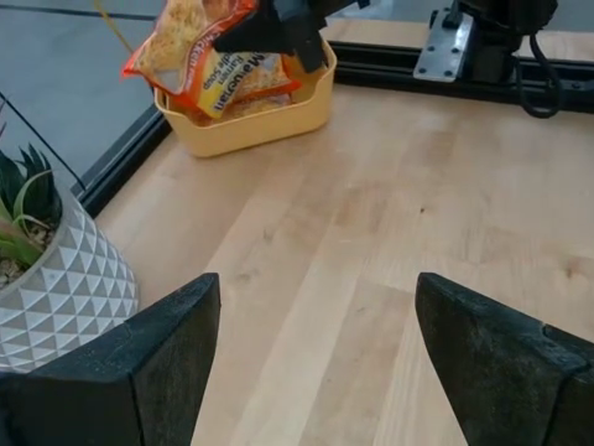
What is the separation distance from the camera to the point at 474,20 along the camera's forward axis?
456 mm

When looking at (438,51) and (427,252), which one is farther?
(438,51)

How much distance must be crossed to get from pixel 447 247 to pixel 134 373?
34.5 cm

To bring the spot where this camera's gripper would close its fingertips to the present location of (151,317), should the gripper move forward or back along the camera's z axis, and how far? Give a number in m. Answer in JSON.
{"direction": "back", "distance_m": 0.033}

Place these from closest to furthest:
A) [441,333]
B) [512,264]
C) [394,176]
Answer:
1. [441,333]
2. [512,264]
3. [394,176]

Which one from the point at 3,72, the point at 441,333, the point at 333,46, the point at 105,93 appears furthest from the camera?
the point at 3,72

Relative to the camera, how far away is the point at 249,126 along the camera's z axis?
0.450 m

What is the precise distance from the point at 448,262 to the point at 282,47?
0.244 metres

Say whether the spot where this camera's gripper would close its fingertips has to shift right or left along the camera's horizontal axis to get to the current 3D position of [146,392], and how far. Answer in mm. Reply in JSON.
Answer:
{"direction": "left", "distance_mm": 30}

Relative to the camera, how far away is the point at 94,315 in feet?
0.976

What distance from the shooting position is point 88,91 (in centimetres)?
231.7

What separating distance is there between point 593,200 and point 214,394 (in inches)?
14.90

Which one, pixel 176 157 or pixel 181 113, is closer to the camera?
pixel 181 113

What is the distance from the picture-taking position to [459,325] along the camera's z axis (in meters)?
0.085

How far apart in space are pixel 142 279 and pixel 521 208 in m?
0.366

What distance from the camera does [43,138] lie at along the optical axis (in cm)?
206.8

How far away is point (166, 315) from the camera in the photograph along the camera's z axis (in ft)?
0.256

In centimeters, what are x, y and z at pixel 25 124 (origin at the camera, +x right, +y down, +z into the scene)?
(-149.5, -54.1, 214.8)

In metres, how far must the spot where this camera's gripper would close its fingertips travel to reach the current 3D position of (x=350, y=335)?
0.228

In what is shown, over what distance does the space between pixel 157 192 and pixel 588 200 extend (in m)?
0.438

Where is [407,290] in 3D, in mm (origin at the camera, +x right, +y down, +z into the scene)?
(94, 57, 342)

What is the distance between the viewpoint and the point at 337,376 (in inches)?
11.98

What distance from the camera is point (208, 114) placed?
1.431ft

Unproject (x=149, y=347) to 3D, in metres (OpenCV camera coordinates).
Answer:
(-0.024, 0.021, 0.065)

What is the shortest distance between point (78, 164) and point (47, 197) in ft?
6.154

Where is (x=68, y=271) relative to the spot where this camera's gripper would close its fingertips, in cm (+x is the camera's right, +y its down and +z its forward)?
(-16.2, 1.3, 15.7)

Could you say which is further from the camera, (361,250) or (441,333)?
(361,250)
